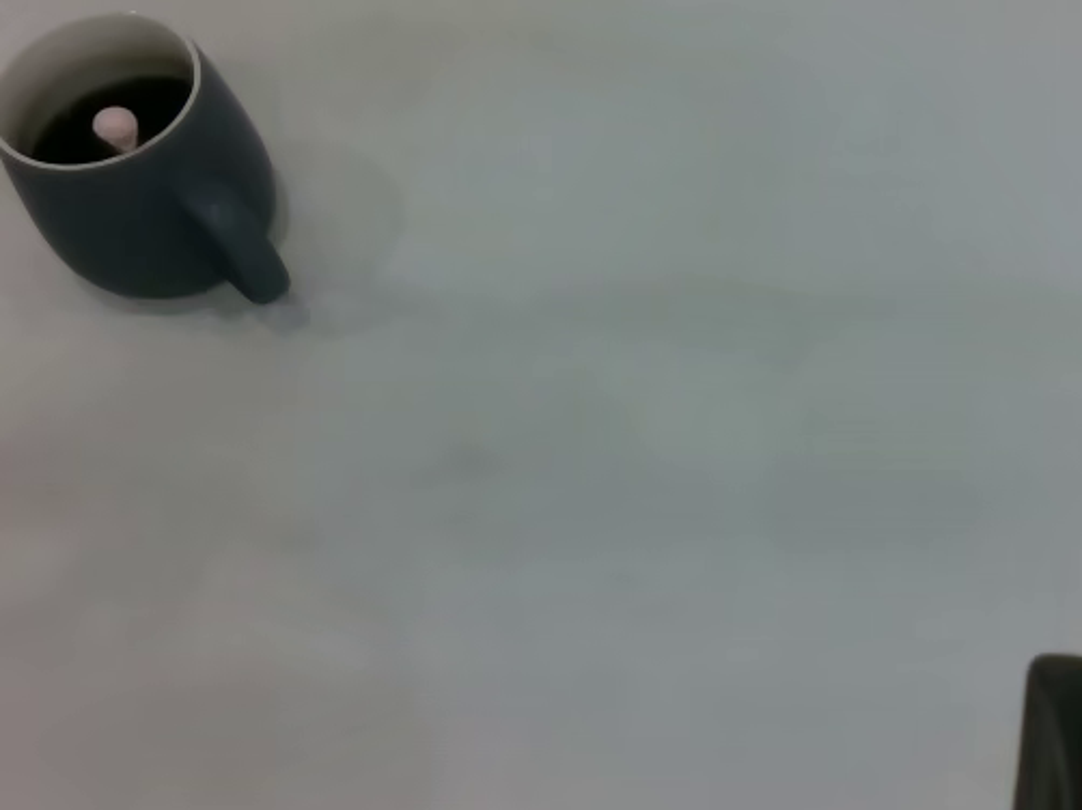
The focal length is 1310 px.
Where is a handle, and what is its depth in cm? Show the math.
Pixel: (261, 278)
Opposite edges: (203, 184), (272, 298)
Apparent size = sqrt((272 - 203)**2 + (298 - 184)**2) = 133 px
Actual size ~ 5.5 cm
Distance from the camera = focal length * actual size / apparent size = 1310 * 5.5 / 133 = 54.2 cm
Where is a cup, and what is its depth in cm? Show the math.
Pixel: (160, 220)
Opposite edges: (42, 229), (249, 119)
Apparent size = sqrt((249 - 42)**2 + (229 - 119)**2) = 234 px
Actual size ~ 9.1 cm
Distance from the camera = focal length * actual size / apparent size = 1310 * 9.1 / 234 = 50.9 cm
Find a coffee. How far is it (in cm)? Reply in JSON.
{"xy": [156, 98], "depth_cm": 52.6}
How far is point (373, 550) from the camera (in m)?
0.501
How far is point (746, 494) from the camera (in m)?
0.513
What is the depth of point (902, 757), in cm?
46.3
